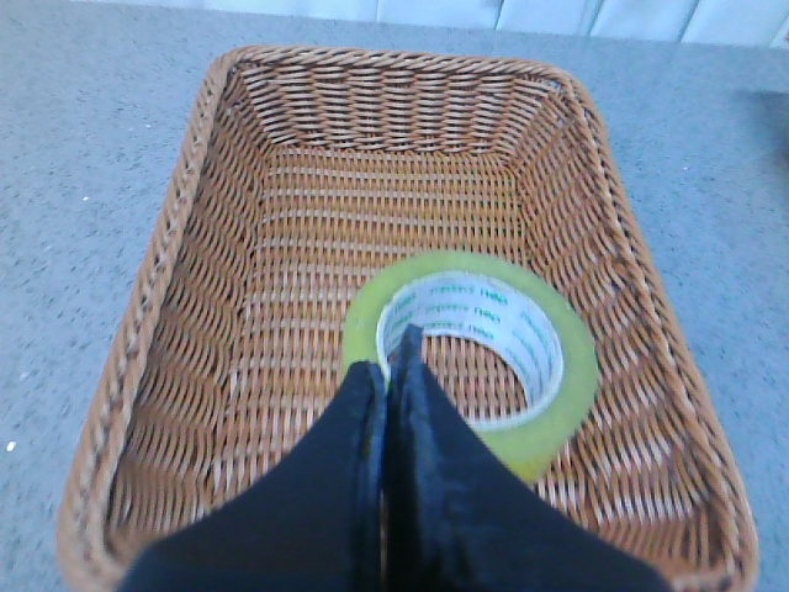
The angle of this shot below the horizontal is 51°.
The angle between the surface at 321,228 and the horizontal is 1°.
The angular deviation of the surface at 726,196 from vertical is 90°.
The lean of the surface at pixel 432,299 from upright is 4°.
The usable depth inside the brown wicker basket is 6 cm.
